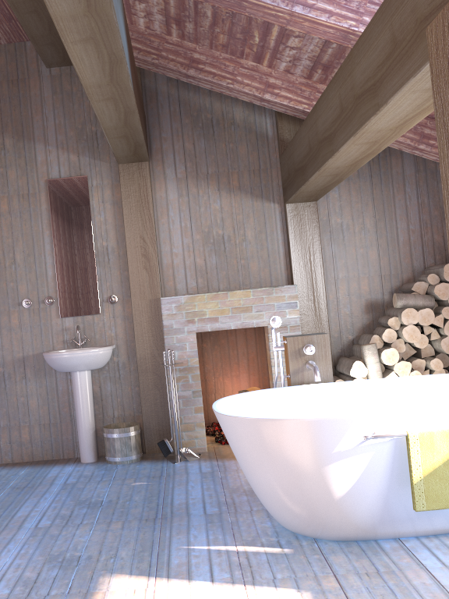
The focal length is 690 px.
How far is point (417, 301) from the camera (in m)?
5.373
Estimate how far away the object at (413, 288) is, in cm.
562.9
